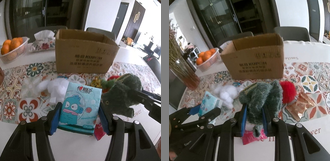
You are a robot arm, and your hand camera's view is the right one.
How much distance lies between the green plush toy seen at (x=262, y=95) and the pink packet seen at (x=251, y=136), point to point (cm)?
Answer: 15.5 centimetres
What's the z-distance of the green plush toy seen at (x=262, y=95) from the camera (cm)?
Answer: 11.2 centimetres
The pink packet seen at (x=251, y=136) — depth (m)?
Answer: 0.179 metres
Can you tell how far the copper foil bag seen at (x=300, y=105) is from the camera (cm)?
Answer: 18.9 centimetres
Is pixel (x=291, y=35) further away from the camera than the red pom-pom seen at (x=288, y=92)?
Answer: yes
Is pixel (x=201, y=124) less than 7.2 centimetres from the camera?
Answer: no
